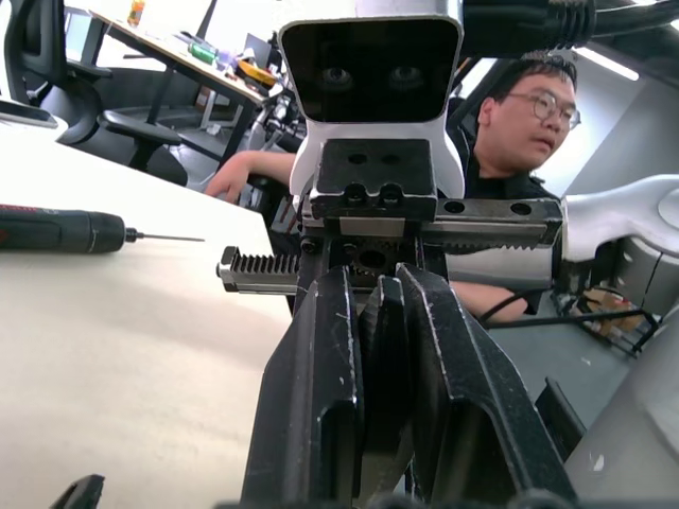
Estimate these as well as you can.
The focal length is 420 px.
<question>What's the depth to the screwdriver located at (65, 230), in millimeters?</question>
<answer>365</answer>
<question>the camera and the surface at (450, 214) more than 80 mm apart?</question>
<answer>Yes</answer>
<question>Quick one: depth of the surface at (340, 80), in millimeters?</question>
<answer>113</answer>
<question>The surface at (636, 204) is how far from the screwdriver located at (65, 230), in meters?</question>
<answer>0.434</answer>
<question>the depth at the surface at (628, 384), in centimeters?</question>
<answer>23.0</answer>
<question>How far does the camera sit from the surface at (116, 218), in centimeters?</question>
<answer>40.0</answer>
